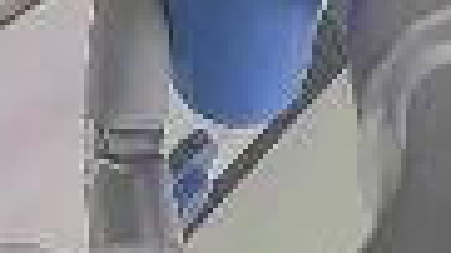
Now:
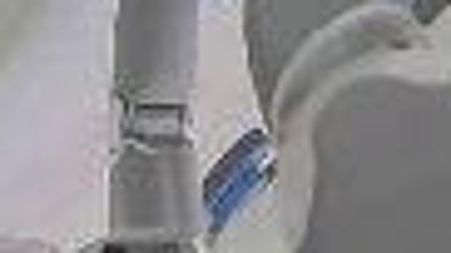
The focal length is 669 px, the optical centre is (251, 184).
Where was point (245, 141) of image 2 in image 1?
[186, 145]
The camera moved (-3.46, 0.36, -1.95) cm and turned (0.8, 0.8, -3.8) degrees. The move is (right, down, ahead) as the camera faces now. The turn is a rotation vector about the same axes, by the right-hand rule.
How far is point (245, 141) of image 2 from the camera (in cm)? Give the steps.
Same point in image 1: (186, 145)
Lens distortion: too large to triangulate
Depth ~ 36.2 cm
